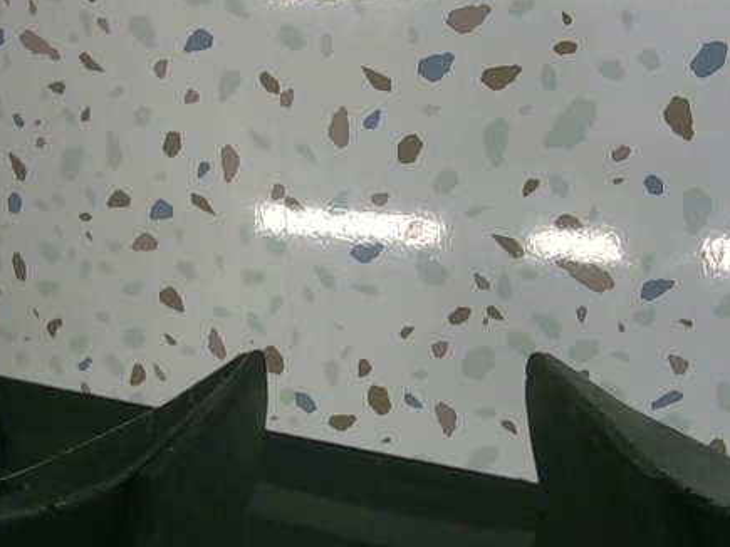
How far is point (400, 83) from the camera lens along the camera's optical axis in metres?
0.33

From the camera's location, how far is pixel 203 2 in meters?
0.36

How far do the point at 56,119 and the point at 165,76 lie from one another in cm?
8.9

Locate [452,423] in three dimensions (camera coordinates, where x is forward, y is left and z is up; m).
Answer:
(0.367, -0.049, -0.084)

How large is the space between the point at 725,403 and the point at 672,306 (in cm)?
5.5

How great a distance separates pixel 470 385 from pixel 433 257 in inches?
2.89

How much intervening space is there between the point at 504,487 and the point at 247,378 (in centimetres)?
27.4

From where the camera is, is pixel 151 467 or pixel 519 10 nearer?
pixel 151 467

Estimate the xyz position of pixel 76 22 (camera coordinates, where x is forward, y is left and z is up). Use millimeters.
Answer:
(392, 167, 145)

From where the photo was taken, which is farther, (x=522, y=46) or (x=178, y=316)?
(x=178, y=316)

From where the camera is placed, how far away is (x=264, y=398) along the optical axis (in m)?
0.15

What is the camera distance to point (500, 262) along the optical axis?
331 mm

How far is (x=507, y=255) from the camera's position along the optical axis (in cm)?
32.9

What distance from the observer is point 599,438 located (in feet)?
0.30

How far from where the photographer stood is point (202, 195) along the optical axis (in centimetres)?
39.1

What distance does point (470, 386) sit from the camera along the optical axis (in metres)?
0.36

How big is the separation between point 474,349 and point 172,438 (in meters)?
0.27

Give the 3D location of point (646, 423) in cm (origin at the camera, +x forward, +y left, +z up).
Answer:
(9.7, -4.3, -2.3)

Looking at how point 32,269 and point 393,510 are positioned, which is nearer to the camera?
point 393,510

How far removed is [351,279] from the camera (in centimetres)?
36.7

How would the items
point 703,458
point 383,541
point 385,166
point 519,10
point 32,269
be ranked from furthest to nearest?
point 32,269
point 383,541
point 385,166
point 519,10
point 703,458

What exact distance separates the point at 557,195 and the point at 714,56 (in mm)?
87

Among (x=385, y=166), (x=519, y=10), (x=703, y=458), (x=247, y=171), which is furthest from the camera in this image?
(x=247, y=171)
